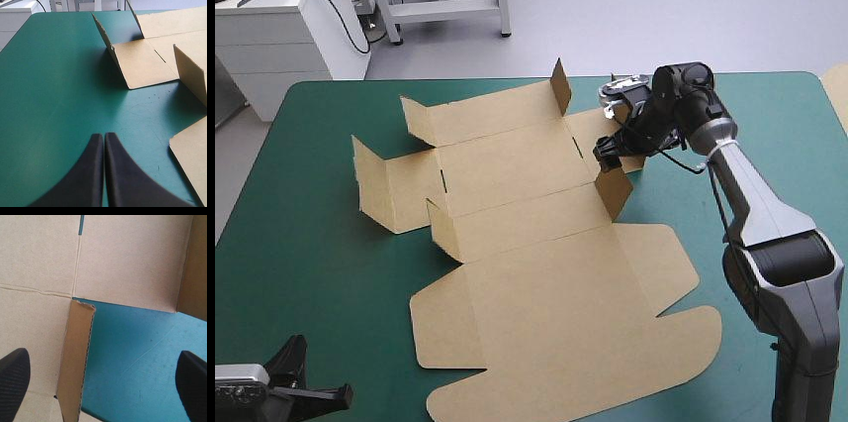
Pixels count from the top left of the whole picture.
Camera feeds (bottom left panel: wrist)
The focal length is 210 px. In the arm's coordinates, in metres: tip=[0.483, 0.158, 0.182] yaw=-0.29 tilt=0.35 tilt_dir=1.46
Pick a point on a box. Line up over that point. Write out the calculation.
Box: at (127, 257)
Where the gripper would land: (108, 339)
Error right in the image ≈ 0.017 m
Error up in the image ≈ 0.081 m
Image right, in the arm's axes = (cos(yaw), sin(yaw)) = (cos(-0.29), sin(-0.29)) = (0.958, -0.286)
Image up, in the arm's axes = (-sin(yaw), cos(yaw)) = (0.286, 0.958)
Move = error right · image right + error up · image up = 0.017 · (0.958, -0.286) + 0.081 · (0.286, 0.958) = (0.039, 0.073) m
Goal = tip + move = (0.483, 0.158) + (0.039, 0.073) = (0.522, 0.231) m
Distance to move = √(0.039² + 0.073²) = 0.083 m
Lined up already (within 0.02 m)? 0.083 ≥ 0.02, so no
